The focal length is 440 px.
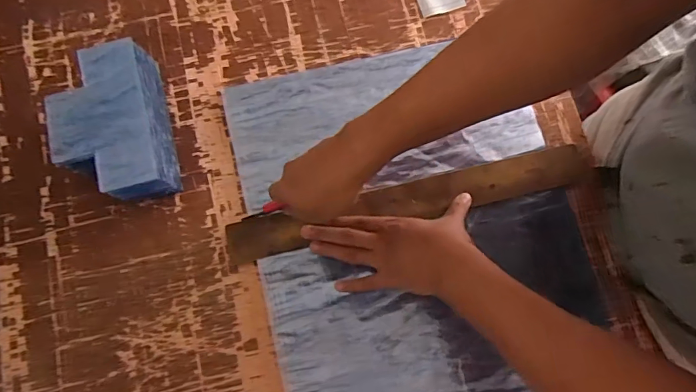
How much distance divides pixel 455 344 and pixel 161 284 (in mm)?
347

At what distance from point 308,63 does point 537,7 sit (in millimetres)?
309

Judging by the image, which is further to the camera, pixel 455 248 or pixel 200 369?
pixel 200 369

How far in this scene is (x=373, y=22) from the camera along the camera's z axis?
592 millimetres

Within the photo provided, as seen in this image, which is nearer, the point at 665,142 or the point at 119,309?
the point at 665,142

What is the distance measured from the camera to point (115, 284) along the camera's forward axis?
0.517 metres

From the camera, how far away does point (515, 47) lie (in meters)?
0.344

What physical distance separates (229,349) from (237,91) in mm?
311

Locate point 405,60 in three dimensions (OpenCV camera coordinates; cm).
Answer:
(7.3, -17.4, 56.8)

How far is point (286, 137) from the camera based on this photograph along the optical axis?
0.548 m

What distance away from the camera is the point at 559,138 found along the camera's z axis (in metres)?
0.565

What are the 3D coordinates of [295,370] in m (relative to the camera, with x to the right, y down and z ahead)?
(-0.058, 0.195, 0.495)

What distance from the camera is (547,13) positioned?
33.2 cm

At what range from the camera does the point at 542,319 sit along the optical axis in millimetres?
360

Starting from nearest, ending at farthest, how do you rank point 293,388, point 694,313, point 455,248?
point 694,313 < point 455,248 < point 293,388

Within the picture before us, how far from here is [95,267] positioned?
52.2 centimetres

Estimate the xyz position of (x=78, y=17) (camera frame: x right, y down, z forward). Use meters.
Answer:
(-0.357, -0.236, 0.586)

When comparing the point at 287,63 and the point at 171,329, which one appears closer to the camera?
the point at 171,329

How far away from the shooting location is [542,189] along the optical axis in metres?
0.543

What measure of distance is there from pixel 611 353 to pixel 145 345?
463 millimetres

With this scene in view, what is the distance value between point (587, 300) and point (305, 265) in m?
0.342

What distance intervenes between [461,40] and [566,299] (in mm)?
352

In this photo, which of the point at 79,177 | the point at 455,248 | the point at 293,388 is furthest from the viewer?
the point at 79,177
